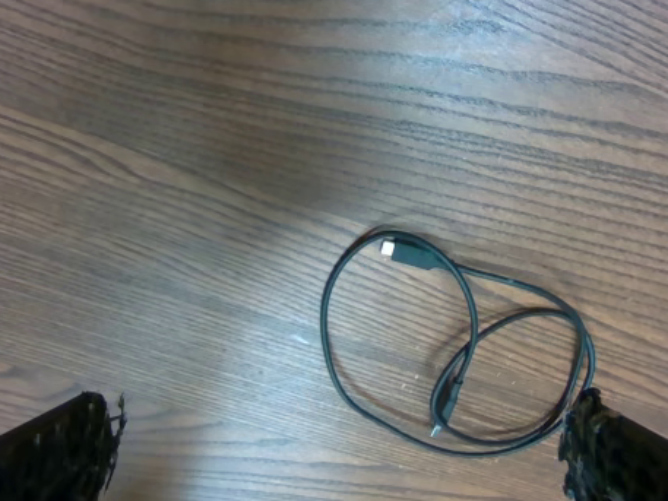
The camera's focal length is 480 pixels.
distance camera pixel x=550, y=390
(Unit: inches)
12.3 inches
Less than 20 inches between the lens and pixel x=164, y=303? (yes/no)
Yes
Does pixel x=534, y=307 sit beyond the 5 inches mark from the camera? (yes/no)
Yes
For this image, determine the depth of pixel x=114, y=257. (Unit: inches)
10.7 inches
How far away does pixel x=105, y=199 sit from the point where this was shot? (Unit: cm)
25.9 centimeters
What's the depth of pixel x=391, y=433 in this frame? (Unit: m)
0.326 meters
